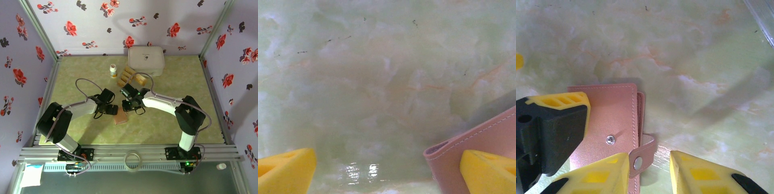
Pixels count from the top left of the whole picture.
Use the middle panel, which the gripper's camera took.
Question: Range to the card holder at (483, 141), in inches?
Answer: 3.7 in

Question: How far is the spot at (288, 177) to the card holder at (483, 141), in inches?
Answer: 4.1 in

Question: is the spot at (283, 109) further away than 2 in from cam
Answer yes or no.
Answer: yes

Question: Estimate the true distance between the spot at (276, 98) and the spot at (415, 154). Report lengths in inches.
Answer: 3.6 in

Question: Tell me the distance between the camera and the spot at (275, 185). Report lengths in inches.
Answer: 2.4 in

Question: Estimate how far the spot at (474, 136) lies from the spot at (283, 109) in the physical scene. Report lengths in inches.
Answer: 4.5 in

